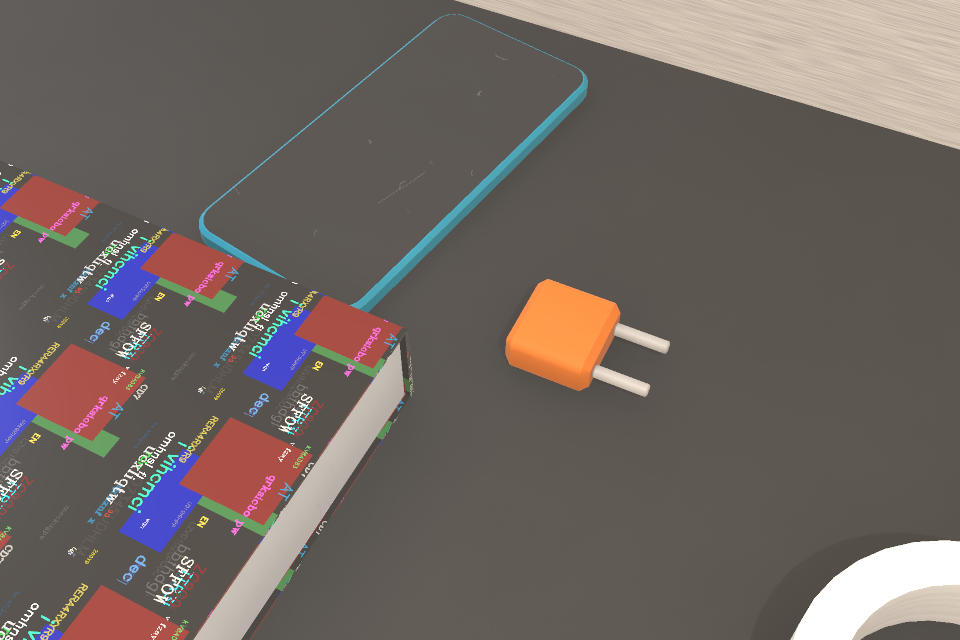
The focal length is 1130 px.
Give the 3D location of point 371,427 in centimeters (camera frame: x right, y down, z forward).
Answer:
(-3.4, 3.3, 35.1)

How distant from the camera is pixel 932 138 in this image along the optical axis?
682 mm

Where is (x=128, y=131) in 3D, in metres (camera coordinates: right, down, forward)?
(-0.139, -0.075, 0.447)

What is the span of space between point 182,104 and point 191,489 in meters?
0.204

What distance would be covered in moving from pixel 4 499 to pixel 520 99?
0.798 feet

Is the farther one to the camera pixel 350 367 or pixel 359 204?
pixel 359 204

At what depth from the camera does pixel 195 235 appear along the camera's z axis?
413 millimetres

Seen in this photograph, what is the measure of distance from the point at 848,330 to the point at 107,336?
0.797ft

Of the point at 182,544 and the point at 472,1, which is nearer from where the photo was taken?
the point at 182,544

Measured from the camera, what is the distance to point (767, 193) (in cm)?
42.6

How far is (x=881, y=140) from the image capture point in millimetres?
443

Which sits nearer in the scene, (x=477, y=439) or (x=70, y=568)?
(x=70, y=568)

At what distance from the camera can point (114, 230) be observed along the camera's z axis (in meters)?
0.367

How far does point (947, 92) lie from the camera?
2.150 feet

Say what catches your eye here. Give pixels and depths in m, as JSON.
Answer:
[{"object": "charger", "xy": [572, 338], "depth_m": 0.365}]

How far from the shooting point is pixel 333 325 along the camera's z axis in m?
0.343

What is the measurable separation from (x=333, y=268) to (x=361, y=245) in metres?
0.014

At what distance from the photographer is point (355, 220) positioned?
0.406 meters
